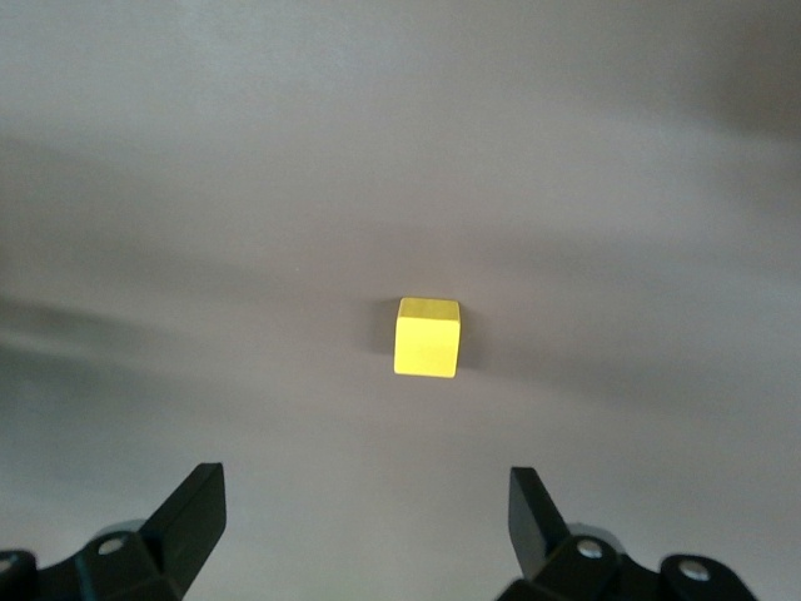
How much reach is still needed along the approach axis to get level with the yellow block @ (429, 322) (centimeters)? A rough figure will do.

Something like 21 centimeters.

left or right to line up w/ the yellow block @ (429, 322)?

Should be right.

